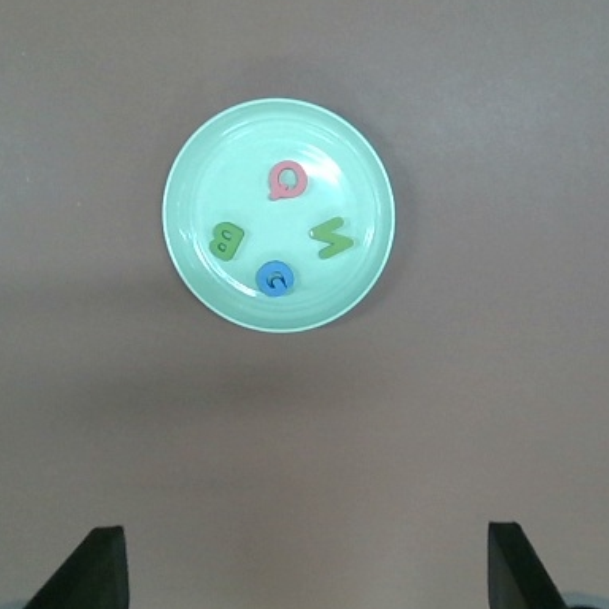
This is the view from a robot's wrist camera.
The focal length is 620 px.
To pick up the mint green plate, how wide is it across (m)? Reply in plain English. I'd put it at 0.196 metres.
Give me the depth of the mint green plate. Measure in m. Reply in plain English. 0.538 metres, roughly.
